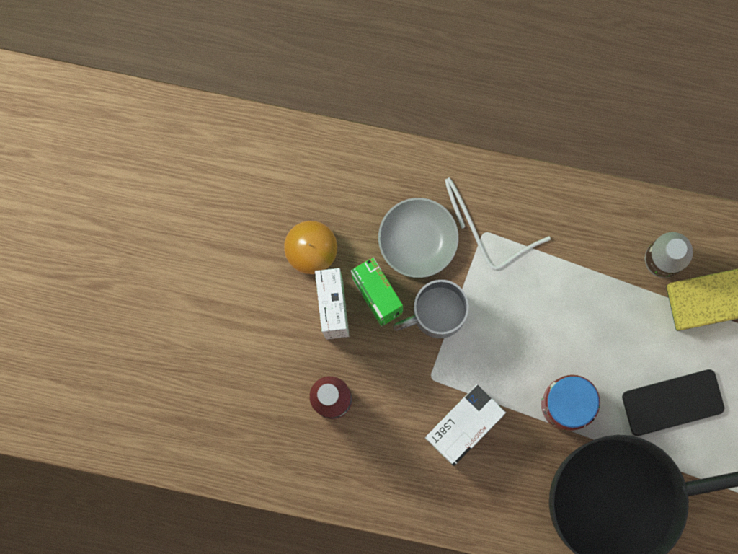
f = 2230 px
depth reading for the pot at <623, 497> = 11.1 ft
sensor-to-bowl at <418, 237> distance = 11.2 ft
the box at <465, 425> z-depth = 10.9 ft
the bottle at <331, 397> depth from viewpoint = 10.4 ft
